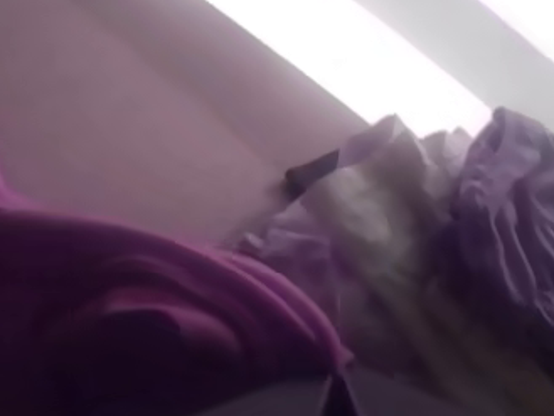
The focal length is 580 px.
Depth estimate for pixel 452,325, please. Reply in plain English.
The camera is 317 mm from pixel 452,325.

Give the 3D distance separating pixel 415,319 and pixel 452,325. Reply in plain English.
The distance is about 22 mm.

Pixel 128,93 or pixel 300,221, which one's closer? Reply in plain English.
Pixel 300,221, it seems.

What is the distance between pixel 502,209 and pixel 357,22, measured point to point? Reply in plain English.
398 mm

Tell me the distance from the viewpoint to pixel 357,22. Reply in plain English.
Around 653 mm.

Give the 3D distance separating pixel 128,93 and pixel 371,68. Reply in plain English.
~292 mm

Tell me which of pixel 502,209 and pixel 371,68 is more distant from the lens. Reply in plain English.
Pixel 371,68, by depth.

